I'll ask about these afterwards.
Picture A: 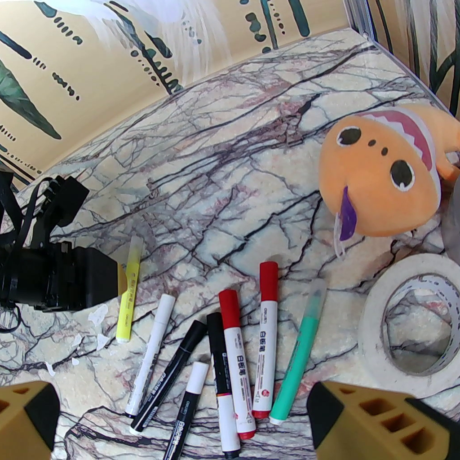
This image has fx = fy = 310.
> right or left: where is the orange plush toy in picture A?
right
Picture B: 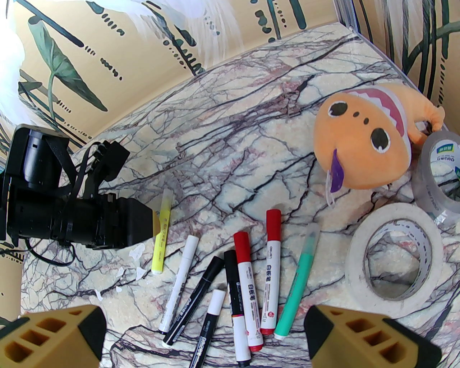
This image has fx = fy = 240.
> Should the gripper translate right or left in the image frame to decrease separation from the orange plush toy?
right
